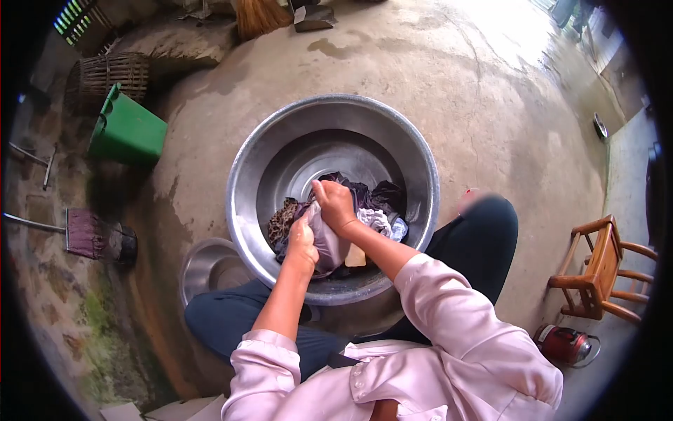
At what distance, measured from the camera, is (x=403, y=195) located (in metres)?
0.71

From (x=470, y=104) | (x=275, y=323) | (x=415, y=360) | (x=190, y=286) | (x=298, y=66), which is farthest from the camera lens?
(x=298, y=66)

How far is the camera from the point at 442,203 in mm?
722

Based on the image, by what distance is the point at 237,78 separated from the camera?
3.452ft

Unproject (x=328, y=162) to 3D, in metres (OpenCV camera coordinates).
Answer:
(-0.025, -0.132, 0.799)

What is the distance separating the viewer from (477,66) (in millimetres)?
865

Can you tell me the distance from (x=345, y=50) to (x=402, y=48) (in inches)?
12.72

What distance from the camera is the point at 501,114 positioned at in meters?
0.78

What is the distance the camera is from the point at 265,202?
2.597ft

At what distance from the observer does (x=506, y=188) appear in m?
0.70

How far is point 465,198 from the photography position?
2.200 feet

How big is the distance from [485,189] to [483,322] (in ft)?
2.23

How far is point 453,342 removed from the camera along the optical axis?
19.7cm

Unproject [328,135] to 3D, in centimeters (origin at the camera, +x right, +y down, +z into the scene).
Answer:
(-2.6, -23.9, 81.2)

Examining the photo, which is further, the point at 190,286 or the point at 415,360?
the point at 190,286

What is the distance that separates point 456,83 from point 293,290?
1114 mm

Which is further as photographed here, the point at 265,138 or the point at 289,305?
the point at 265,138

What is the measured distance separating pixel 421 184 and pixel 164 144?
145.6 centimetres

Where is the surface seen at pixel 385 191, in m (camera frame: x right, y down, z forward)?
(0.172, -0.023, 0.730)

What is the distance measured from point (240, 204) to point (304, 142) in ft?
1.13

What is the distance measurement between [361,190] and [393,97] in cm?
48.3

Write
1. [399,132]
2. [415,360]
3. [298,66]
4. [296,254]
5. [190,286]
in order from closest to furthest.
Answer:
[415,360]
[296,254]
[399,132]
[190,286]
[298,66]

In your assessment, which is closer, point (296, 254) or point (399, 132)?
point (296, 254)
